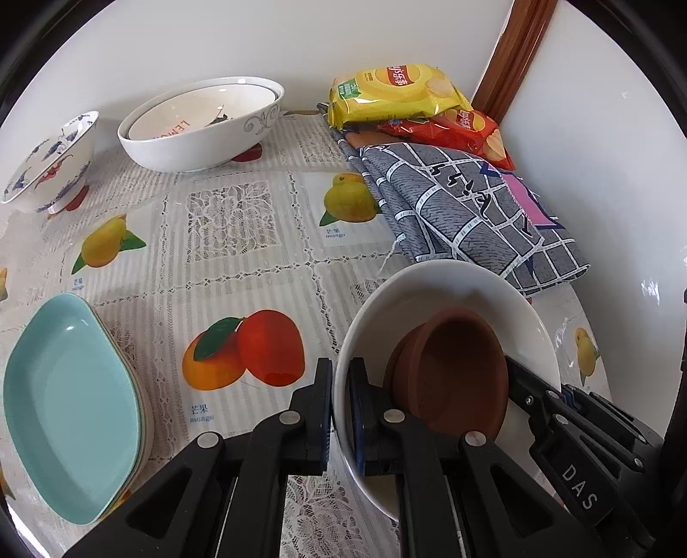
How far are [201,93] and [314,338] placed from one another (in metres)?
0.36

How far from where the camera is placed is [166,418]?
130 mm

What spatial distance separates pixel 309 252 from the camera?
20.6cm

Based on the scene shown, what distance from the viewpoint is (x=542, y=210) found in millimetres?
262

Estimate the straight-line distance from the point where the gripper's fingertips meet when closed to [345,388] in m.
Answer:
0.04

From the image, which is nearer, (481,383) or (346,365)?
(346,365)

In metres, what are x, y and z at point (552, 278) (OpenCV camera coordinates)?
(0.240, -0.023, 0.225)

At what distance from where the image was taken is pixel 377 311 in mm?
108

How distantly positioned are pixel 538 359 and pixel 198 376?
0.20 metres

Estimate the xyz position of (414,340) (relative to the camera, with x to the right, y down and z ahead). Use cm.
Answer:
(2.9, 1.6, 9.7)

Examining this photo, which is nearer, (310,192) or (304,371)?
(304,371)

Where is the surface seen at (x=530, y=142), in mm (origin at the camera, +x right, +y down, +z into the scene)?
(380, -312, 351)

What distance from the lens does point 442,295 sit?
5.01 inches

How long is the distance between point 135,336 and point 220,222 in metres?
0.12

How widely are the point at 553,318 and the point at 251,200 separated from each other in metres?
0.35

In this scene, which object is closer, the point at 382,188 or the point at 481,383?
the point at 481,383

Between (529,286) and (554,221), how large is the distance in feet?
0.46

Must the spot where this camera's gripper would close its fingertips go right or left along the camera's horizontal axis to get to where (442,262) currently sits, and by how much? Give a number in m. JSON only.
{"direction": "right", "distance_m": 0.049}

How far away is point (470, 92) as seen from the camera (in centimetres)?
37.9

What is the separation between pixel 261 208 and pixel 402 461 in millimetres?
220

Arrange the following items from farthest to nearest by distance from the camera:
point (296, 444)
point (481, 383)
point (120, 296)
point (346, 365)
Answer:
point (120, 296) > point (481, 383) > point (346, 365) > point (296, 444)

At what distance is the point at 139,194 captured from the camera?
20.6 centimetres

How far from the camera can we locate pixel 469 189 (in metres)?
0.24

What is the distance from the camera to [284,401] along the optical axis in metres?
0.15

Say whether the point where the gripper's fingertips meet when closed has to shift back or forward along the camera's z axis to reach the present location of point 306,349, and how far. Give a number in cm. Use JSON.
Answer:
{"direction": "forward", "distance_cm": 4.1}

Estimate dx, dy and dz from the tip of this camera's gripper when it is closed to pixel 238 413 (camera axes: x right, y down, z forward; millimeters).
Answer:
(-62, 36, 13)

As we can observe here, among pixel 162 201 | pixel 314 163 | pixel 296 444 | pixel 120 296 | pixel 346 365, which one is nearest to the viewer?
pixel 296 444
